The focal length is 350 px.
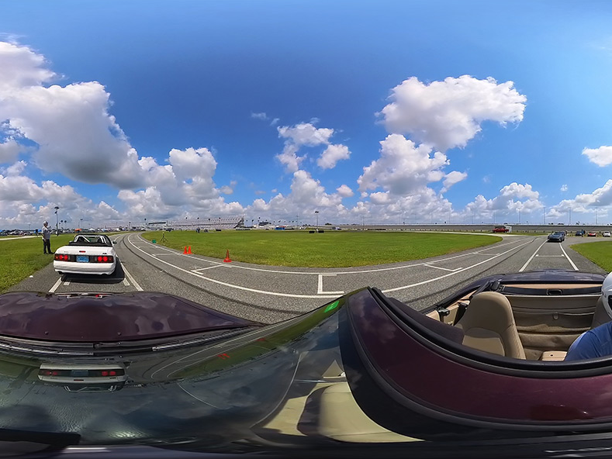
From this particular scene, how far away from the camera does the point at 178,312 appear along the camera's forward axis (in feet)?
10.0

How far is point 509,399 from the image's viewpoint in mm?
811

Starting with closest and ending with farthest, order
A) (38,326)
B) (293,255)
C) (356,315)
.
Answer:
(356,315)
(38,326)
(293,255)

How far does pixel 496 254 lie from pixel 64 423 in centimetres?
1829

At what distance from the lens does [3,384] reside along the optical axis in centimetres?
184

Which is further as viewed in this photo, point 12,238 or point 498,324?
point 12,238

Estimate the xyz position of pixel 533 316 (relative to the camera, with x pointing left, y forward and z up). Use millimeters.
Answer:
(-2004, 2849, -774)

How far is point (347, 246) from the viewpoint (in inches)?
722

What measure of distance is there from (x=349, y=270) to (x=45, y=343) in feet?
26.5

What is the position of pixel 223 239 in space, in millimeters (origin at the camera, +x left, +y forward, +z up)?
(5409, 24482, -764)

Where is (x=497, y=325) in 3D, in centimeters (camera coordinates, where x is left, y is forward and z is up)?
(-111, 190, -56)

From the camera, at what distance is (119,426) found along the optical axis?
3.97 feet

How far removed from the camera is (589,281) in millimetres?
3018

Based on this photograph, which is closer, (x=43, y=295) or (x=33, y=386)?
(x=33, y=386)

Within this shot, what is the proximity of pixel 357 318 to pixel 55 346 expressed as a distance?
228cm

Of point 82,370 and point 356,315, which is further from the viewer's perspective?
point 82,370

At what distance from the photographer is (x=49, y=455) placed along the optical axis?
988mm

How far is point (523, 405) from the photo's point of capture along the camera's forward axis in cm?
79

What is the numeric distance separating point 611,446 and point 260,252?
13.8 metres

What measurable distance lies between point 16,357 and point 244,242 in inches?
742

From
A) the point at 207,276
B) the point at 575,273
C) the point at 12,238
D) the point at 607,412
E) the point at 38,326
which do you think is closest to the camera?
the point at 607,412

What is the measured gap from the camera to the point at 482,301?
1.92 metres

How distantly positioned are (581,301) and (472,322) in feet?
5.76
